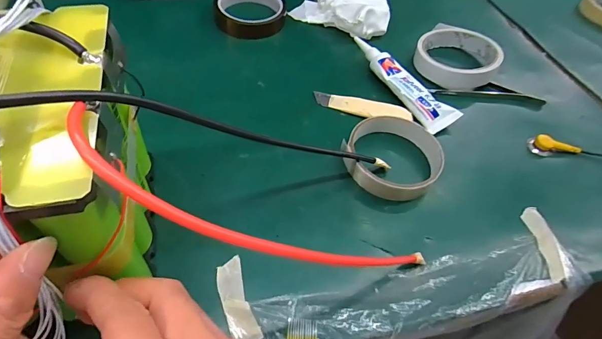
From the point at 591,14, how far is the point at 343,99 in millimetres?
418

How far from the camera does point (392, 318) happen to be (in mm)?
258

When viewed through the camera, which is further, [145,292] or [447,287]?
[447,287]

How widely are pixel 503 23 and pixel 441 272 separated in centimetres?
39.7

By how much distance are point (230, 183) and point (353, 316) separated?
14.2cm

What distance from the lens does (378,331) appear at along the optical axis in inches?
10.06

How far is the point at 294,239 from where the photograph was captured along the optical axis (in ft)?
0.95

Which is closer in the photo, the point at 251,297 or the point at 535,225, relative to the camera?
the point at 251,297

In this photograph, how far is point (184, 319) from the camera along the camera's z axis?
16.7 cm

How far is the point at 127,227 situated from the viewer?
19.0 cm

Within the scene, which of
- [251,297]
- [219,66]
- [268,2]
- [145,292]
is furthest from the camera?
[268,2]

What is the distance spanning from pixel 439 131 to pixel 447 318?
17.9 cm

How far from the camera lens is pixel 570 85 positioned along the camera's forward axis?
424 millimetres

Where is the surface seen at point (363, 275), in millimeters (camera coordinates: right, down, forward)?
(44, 76, 269)

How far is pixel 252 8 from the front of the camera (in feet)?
1.51

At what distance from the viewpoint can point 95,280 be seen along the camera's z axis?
0.17m

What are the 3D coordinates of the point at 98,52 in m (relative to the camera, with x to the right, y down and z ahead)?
(-0.108, -0.063, 0.183)

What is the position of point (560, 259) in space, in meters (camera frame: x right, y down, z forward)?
(0.201, 0.070, 0.304)

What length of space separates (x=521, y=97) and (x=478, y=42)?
0.09 m

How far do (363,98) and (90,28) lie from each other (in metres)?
0.26

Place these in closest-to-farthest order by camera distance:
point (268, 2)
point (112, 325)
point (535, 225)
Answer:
point (112, 325)
point (535, 225)
point (268, 2)

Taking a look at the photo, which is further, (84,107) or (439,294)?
(439,294)

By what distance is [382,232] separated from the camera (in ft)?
0.99
